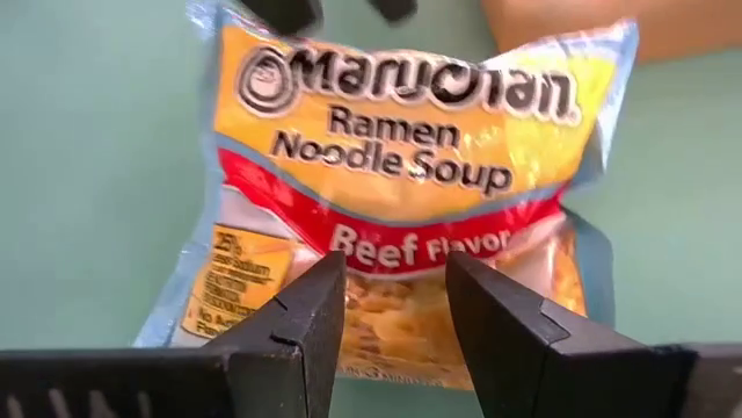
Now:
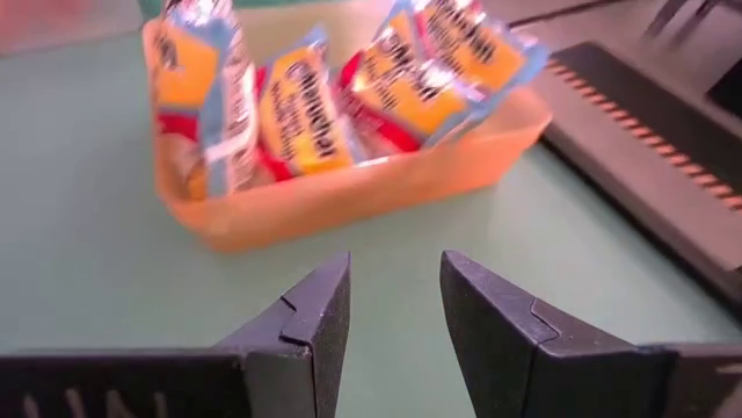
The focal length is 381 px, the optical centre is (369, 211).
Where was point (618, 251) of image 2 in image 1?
out of view
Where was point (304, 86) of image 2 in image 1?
out of view
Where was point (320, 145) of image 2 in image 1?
out of view
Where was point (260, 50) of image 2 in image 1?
out of view
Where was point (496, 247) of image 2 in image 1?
out of view
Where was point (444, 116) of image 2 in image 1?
out of view
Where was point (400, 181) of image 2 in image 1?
out of view
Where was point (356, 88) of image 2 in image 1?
out of view
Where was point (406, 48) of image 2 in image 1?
out of view
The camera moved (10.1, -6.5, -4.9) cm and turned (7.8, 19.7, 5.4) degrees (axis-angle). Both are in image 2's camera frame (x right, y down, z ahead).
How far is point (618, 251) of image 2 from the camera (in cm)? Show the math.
In image 1: out of view, so can't triangulate
Depth by eye ≈ 28.1 cm
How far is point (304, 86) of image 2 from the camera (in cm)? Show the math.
In image 1: out of view, so can't triangulate
Depth by eye ≈ 27.2 cm
